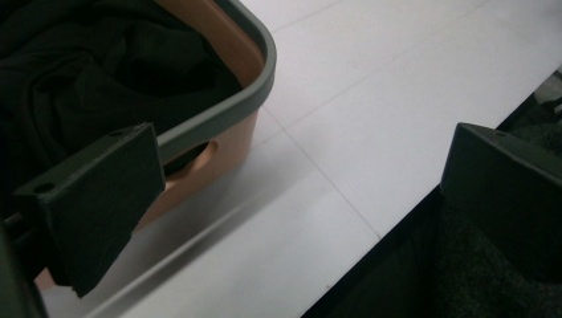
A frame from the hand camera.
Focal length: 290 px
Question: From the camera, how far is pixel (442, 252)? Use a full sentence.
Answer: The distance from the camera to pixel (442, 252) is 23.2 centimeters.

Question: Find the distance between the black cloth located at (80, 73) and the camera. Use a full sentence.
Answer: Seen from the camera, the black cloth located at (80, 73) lies at a depth of 17.4 centimeters.

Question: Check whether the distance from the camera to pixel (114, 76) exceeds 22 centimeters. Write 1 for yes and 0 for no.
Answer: 0

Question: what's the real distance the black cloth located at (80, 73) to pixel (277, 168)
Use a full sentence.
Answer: Between the black cloth located at (80, 73) and pixel (277, 168), the distance is 13.9 centimeters.

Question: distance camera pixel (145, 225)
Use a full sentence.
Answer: Pixel (145, 225) appears at a camera distance of 17.9 centimeters.

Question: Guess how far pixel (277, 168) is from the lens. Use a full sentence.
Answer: The z-distance from the camera to pixel (277, 168) is 20.8 centimeters.

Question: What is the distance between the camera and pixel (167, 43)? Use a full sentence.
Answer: From where the picture was taken, pixel (167, 43) is about 16.4 centimeters away.

